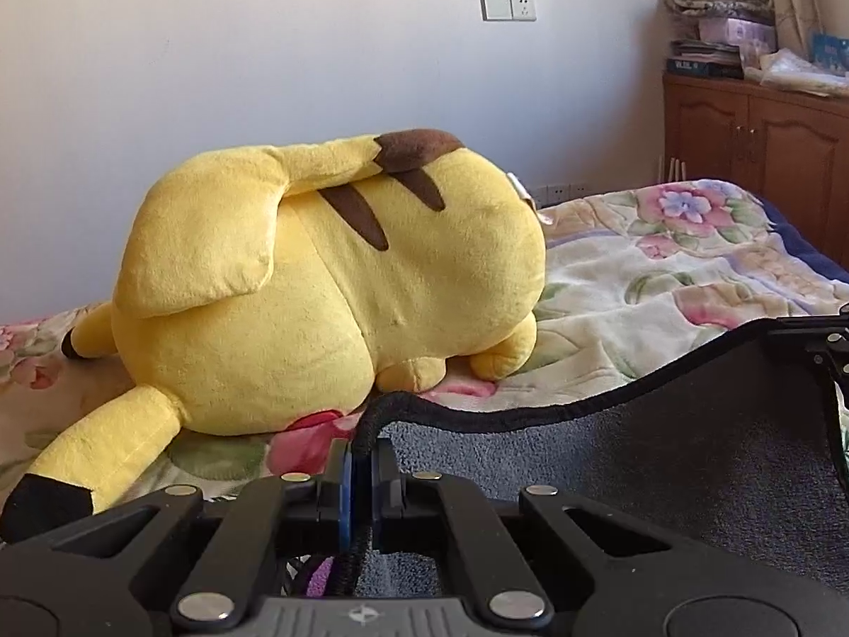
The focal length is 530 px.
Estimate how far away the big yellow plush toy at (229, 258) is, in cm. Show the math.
Real size: about 21.7 cm
Edge pixels: (196, 157), (286, 426)
Apparent size = sqrt((286 - 196)^2 + (426 - 157)^2) = 284 px
Distance = focal length * real size / apparent size = 530 * 21.7 / 284 = 40.5 cm
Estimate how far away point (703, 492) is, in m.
0.176
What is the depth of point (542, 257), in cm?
44.1
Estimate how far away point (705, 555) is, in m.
0.063
